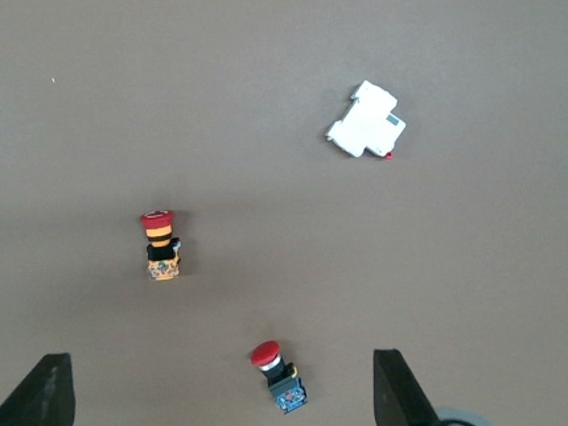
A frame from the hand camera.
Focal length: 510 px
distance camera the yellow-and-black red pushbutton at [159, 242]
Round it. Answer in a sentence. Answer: The camera sees the yellow-and-black red pushbutton at [159, 242] at a depth of 59 centimeters.
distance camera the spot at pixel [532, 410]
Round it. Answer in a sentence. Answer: The camera sees the spot at pixel [532, 410] at a depth of 66 centimeters.
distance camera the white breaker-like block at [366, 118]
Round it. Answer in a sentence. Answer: The camera sees the white breaker-like block at [366, 118] at a depth of 56 centimeters.
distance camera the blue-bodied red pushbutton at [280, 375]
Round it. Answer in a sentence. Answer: The camera sees the blue-bodied red pushbutton at [280, 375] at a depth of 62 centimeters.
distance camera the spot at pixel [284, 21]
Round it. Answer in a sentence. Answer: The camera sees the spot at pixel [284, 21] at a depth of 58 centimeters.
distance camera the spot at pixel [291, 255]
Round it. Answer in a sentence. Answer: The camera sees the spot at pixel [291, 255] at a depth of 62 centimeters.
